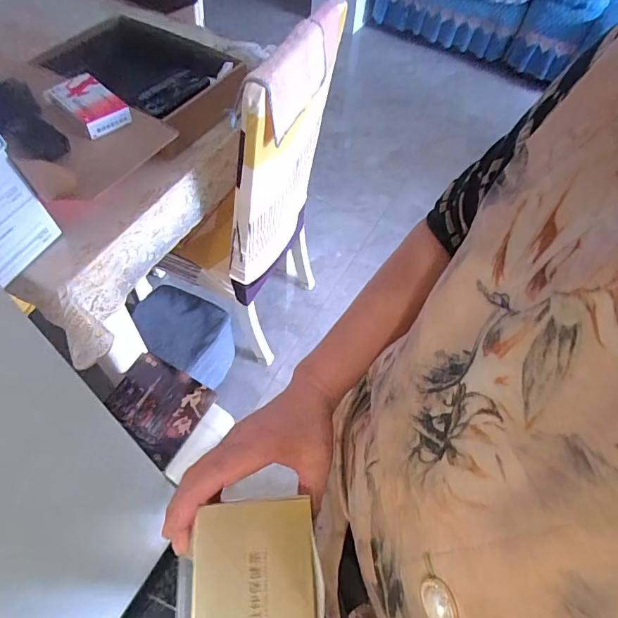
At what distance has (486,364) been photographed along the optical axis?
201 millimetres

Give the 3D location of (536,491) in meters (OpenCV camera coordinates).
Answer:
(0.087, 0.070, 0.173)

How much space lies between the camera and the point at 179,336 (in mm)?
1194

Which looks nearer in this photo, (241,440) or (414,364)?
(414,364)

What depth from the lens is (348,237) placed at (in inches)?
70.55

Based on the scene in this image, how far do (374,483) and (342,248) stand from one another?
1537 millimetres

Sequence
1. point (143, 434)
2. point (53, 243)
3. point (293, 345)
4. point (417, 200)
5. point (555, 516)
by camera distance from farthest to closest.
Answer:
1. point (417, 200)
2. point (293, 345)
3. point (143, 434)
4. point (53, 243)
5. point (555, 516)

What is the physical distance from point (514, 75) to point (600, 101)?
2762mm

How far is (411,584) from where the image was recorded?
0.223 m

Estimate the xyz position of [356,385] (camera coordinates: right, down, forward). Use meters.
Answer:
(0.042, 0.067, 0.395)

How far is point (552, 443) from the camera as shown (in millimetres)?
176

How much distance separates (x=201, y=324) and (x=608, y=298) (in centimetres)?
112.8

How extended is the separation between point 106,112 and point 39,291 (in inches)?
12.87

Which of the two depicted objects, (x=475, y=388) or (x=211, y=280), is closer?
(x=475, y=388)

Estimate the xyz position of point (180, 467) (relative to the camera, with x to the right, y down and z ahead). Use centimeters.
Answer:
(-25.5, 31.5, 89.7)

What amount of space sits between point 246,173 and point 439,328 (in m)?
0.697

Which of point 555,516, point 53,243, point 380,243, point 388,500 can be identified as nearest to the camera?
point 555,516

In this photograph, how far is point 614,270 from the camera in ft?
0.550

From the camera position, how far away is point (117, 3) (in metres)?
1.270

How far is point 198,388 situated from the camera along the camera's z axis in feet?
3.236

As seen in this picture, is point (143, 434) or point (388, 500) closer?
point (388, 500)

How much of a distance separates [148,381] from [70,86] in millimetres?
583

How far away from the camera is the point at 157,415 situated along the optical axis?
939mm
